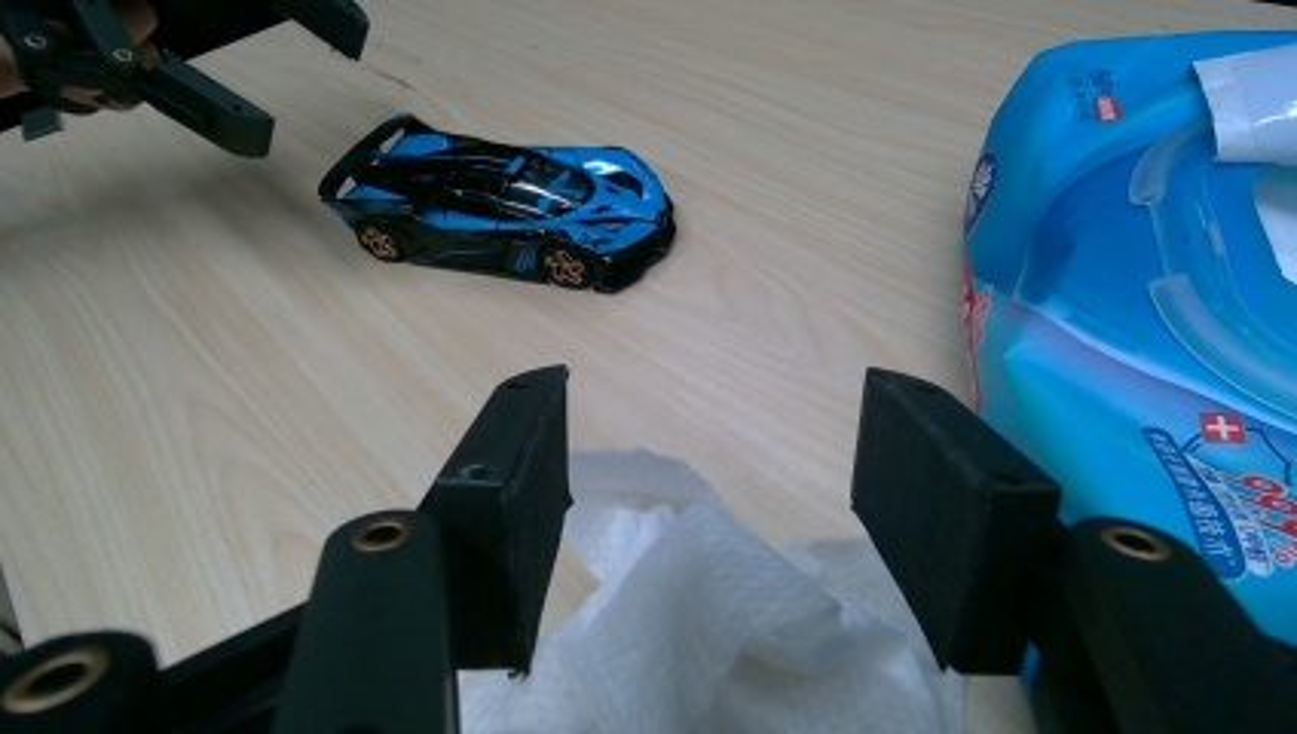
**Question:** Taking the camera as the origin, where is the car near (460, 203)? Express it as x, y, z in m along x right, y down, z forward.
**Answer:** (-0.077, -0.069, 0.275)

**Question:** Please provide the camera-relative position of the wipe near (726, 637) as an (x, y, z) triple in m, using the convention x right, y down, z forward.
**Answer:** (0.019, 0.064, 0.159)

